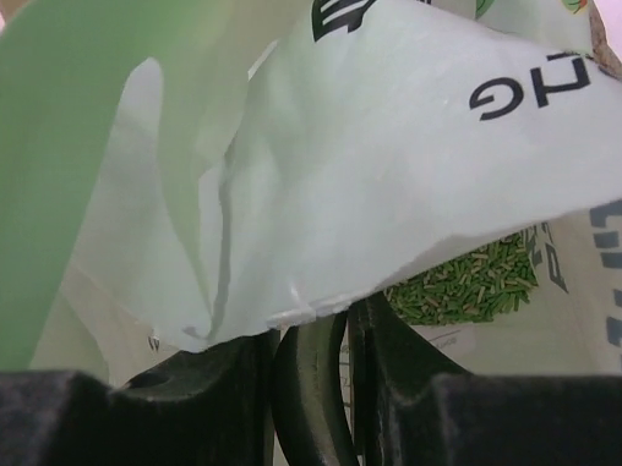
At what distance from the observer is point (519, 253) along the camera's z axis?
17.6cm

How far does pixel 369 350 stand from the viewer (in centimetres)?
8.9

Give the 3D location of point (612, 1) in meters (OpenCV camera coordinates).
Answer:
(0.158, -0.122, 0.240)

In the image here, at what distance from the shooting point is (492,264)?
182 mm

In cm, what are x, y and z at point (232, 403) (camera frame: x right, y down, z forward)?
(-1.2, 2.6, 7.4)

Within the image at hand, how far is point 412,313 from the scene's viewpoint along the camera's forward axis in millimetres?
201

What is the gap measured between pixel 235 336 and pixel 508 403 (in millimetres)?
70

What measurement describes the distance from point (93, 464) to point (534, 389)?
1.37 inches

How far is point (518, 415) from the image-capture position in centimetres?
3.2

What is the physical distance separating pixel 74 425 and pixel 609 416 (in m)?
0.038

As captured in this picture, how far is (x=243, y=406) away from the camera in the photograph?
0.083m

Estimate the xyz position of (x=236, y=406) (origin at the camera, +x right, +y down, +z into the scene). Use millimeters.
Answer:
(-12, 27, 77)

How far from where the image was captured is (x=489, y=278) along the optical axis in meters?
0.183

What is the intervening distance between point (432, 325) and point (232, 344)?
12.2 centimetres

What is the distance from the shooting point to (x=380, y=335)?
3.75 inches

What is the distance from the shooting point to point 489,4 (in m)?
0.167
